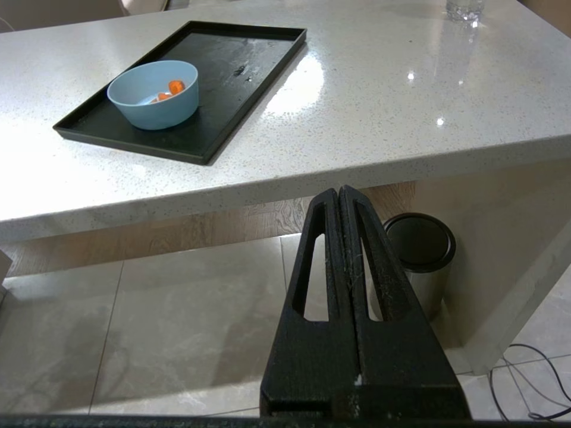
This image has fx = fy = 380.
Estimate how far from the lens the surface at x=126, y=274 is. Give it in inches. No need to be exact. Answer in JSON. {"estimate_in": 57}
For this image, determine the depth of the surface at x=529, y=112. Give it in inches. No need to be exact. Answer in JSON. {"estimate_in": 19}
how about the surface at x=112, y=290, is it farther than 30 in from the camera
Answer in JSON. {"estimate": true}
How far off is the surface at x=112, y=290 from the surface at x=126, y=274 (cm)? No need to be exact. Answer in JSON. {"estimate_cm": 8}
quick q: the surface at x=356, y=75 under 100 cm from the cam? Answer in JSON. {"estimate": true}
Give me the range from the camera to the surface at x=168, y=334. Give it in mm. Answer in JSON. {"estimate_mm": 1264}
